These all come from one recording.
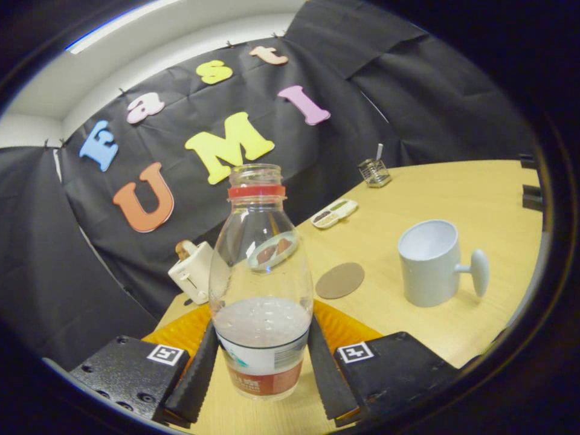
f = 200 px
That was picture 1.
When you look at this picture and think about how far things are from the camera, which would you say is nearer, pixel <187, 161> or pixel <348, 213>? pixel <348, 213>
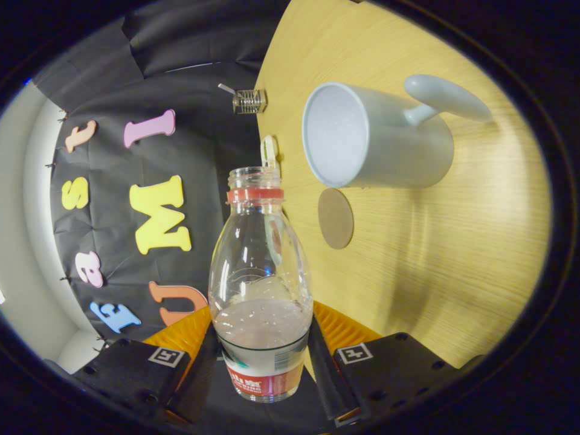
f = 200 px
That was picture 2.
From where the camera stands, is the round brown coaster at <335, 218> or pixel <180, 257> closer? the round brown coaster at <335, 218>
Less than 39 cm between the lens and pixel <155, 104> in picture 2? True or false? false
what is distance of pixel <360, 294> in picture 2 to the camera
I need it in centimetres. roughly 22.1 cm
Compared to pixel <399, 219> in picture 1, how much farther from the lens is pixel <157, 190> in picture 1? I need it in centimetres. roughly 32.9 cm
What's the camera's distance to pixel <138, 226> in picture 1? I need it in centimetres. roughly 71.6 cm
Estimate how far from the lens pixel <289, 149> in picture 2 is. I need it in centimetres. roughly 37.9 cm
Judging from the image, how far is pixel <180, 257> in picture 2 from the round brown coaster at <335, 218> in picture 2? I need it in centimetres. roughly 71.5 cm
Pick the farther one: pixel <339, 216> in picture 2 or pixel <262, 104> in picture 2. pixel <262, 104> in picture 2
